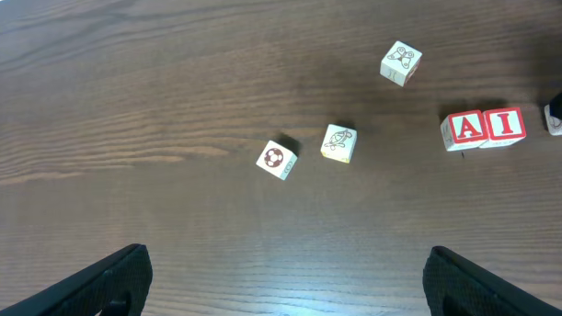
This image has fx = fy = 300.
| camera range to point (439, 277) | 0.087m |
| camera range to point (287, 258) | 0.322m |
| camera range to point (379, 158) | 0.319m |
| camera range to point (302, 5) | 0.383m |
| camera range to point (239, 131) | 0.368m |
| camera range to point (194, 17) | 0.425m |
